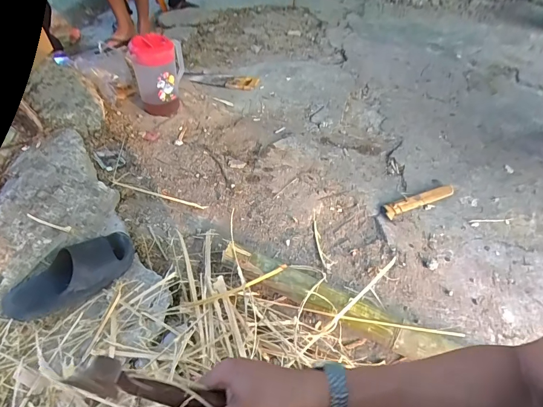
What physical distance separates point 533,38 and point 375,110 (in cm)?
125.5

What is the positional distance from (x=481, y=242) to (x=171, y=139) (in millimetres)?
1118

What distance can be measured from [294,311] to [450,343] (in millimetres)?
327

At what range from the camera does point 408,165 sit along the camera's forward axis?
1.241 metres

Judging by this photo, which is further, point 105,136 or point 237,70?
point 237,70

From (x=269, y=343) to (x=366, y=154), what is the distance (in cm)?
80.8

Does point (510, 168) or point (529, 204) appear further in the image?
point (510, 168)

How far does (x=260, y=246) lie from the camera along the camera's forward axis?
993mm

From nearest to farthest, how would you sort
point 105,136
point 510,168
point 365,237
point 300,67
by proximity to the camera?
point 365,237 < point 510,168 < point 105,136 < point 300,67

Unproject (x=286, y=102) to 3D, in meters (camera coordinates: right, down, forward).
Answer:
(0.070, -0.480, 1.676)

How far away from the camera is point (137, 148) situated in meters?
1.300

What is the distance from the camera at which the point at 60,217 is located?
940mm

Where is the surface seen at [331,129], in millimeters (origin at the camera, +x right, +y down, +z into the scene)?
(248, -306, 1460)

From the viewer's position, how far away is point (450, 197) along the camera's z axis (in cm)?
110.3

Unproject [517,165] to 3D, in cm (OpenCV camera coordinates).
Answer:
(84.1, -12.9, 120.9)

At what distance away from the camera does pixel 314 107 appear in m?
1.593

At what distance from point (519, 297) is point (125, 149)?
1.288 m

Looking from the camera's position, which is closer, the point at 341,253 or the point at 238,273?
the point at 238,273

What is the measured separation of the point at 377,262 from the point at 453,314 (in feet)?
0.691

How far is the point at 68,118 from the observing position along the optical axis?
1256mm

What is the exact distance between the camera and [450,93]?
1.559 m

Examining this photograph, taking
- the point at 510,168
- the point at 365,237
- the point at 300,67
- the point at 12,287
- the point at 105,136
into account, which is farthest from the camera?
the point at 300,67

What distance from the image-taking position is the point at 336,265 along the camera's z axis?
925 millimetres
